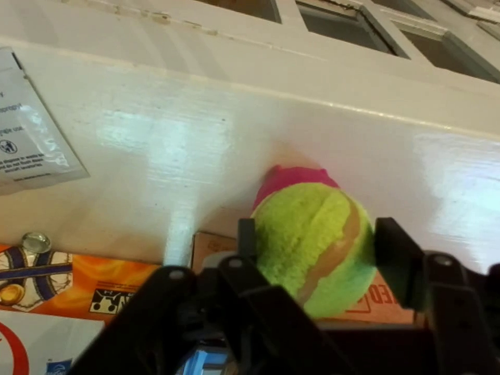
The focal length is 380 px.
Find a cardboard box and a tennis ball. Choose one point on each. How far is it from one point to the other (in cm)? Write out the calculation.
Cardboard box: pixel (376, 309), depth ≈ 25.7 cm
Tennis ball: pixel (314, 230), depth ≈ 15.4 cm
Difference across the image ≈ 8.7 cm
Depth difference = 25.7 − 15.4 = 10.3 cm
Straight-line distance = √(difference across the image² + depth difference²) = √(8.7² + 10.3²) = 13.5 cm
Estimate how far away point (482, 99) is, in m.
0.252
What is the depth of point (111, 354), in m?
0.085
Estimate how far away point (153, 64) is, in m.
0.186
